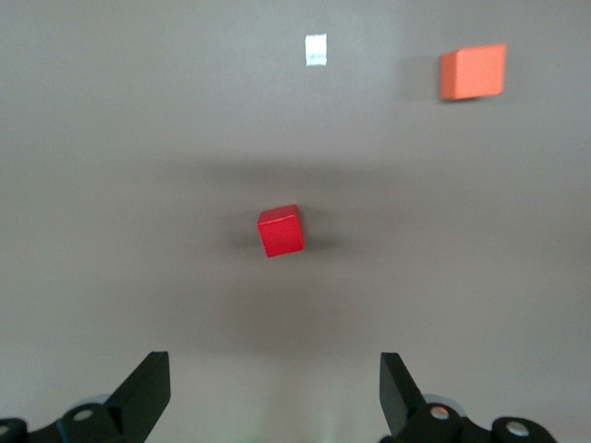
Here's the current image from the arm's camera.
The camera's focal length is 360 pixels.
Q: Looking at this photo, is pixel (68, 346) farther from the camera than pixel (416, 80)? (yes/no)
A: Yes.
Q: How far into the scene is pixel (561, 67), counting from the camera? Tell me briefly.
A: Relative to the camera, pixel (561, 67) sits at a depth of 416 mm.
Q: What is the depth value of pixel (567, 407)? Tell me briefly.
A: The distance between the lens and pixel (567, 407) is 587 mm.
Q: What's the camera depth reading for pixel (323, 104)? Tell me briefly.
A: From the viewpoint of this photo, pixel (323, 104) is 433 mm away.
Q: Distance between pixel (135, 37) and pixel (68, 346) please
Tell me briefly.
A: A string stretched from pixel (135, 37) to pixel (68, 346) would measure 468 mm.
